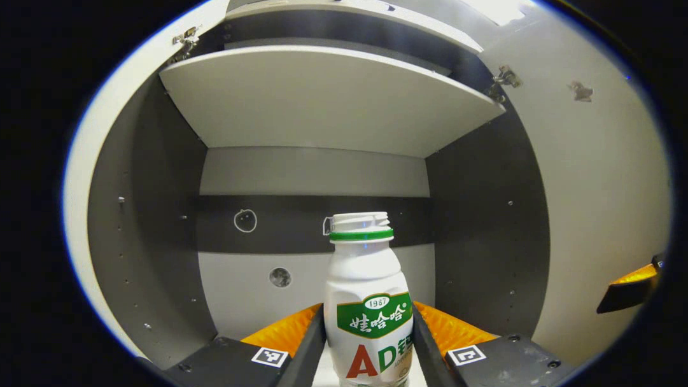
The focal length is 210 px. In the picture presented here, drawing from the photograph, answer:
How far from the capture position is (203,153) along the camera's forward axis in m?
0.333

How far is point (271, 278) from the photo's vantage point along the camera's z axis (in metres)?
0.318

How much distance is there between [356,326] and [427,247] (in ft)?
1.204

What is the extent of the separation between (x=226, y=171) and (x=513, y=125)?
510 mm

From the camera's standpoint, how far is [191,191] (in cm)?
29.2

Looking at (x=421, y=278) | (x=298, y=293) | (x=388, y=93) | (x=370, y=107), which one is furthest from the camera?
(x=421, y=278)

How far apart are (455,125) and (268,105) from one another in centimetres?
31.6

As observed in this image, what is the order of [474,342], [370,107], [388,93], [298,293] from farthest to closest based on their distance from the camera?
[298,293], [370,107], [388,93], [474,342]

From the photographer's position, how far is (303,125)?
1.067 feet

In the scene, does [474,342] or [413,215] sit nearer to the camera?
[474,342]

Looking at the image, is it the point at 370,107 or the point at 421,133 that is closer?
the point at 370,107

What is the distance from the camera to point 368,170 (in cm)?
41.8

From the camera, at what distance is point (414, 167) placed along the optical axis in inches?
17.77

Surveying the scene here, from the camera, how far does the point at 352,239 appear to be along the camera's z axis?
10.3 cm

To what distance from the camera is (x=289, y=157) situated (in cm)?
38.9

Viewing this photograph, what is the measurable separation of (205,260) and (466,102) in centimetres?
53.6

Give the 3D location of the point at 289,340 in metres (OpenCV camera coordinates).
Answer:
(-0.033, 0.087, 0.079)

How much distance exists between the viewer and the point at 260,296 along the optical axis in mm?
304

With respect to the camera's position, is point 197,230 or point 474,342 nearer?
point 474,342

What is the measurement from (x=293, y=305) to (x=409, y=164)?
0.419 metres

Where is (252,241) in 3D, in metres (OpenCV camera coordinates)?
(-0.164, 0.093, 0.329)

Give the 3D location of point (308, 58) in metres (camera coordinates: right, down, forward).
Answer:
(-0.046, -0.175, 0.181)

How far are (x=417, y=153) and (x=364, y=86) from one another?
0.257 meters
